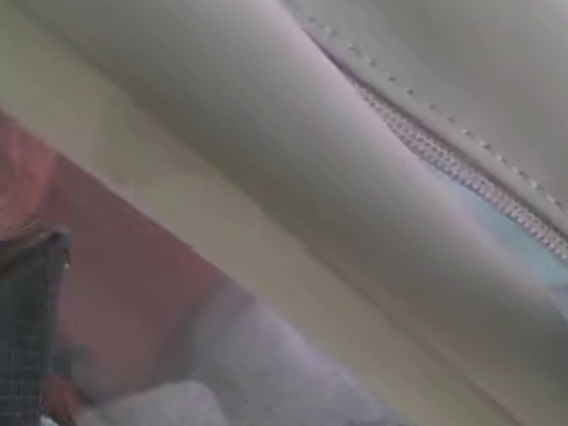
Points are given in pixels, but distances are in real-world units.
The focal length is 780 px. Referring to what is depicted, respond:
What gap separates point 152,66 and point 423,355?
0.04m

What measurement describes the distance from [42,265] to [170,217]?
0.02m

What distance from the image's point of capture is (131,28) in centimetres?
7.8

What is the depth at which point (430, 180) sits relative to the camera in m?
0.09

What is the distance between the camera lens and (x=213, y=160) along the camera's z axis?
8.2cm

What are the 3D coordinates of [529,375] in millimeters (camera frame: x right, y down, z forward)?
(27, 18, 87)

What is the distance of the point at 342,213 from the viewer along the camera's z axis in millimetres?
82

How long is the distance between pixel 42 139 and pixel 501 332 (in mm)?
58

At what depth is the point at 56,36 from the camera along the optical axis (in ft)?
0.27

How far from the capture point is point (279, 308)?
0.09m

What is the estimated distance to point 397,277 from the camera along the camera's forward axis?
8.3 cm

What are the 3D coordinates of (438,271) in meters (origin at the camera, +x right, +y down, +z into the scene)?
(0.017, 0.006, 0.084)

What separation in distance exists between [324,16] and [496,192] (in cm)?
3.5

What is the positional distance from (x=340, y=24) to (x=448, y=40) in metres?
0.02

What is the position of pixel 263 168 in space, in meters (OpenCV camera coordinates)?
(-0.002, -0.005, 0.081)

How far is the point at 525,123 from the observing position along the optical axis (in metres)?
0.10

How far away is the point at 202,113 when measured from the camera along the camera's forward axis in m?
0.08

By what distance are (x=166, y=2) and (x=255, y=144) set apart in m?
0.02
